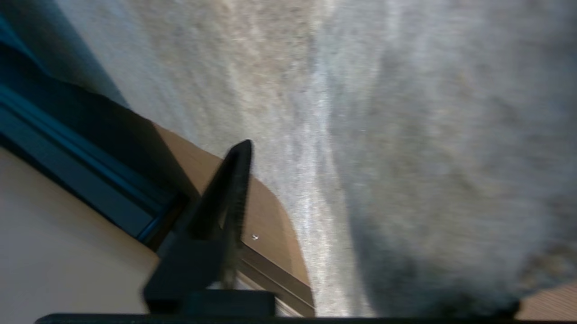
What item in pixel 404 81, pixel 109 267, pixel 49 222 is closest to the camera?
pixel 404 81

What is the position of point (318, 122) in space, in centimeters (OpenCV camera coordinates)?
(1.5, -2.2, 14.9)

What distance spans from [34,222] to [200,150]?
19.6 centimetres

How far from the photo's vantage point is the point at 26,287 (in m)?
0.344

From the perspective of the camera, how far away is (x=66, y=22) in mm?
284

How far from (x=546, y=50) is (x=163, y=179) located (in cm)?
70.9

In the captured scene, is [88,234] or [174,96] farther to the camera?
[88,234]

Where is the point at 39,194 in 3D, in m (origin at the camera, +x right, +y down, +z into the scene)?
(-0.268, 0.031, 0.311)

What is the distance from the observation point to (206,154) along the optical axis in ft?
1.281

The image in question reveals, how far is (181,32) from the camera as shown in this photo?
191 millimetres

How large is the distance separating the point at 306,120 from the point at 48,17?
12.49 inches

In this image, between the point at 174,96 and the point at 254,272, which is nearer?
the point at 174,96

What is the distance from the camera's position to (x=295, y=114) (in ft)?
0.594

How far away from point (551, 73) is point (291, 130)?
5.22 inches

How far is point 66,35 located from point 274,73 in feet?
0.934

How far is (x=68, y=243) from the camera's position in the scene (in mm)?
364

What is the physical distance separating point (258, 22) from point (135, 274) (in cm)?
49.9

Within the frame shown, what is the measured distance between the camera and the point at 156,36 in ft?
0.698

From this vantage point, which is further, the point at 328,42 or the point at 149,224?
the point at 149,224

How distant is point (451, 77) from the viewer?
0.106 meters

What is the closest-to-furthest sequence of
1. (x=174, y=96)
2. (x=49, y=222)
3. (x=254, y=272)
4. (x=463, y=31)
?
(x=463, y=31)
(x=174, y=96)
(x=49, y=222)
(x=254, y=272)

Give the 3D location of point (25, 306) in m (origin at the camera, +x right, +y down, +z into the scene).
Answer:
(-0.319, 0.172, 0.354)

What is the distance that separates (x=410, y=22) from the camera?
102 millimetres
